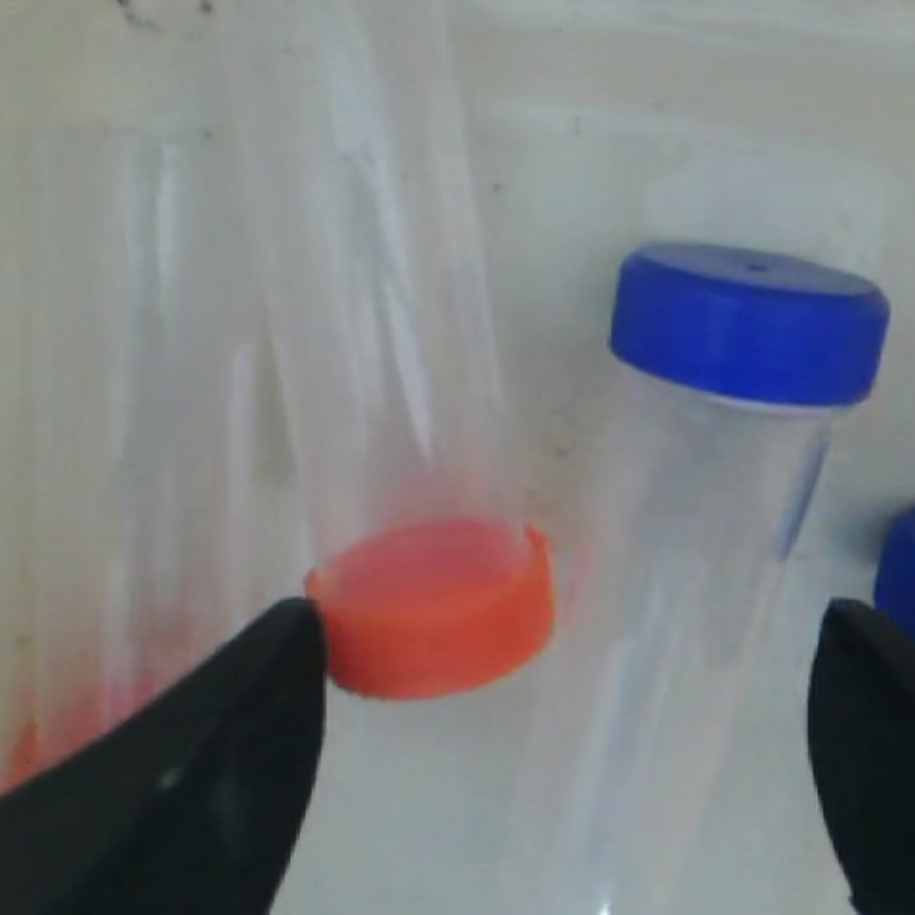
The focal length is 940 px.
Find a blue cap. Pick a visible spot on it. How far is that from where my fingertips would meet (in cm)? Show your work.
Where the fingertips would meet: at (574, 669), depth ≈ 12.0 cm
Blue cap: at (736, 323), depth ≈ 11.8 cm
Ahead = object depth - fingertip depth = 11.8 - 12.0 = -0.2 cm
Right of the fingertips ≈ 2.0 cm
Down from the fingertips ≈ -4.4 cm
Distance = sqrt(ahead^2 + right^2 + down^2) = sqrt((-0.2)^2 + 2.0^2 + (-4.4)^2) = 4.8 cm
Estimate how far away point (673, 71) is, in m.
0.131
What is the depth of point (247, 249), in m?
0.136
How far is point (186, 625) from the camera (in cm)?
14.9
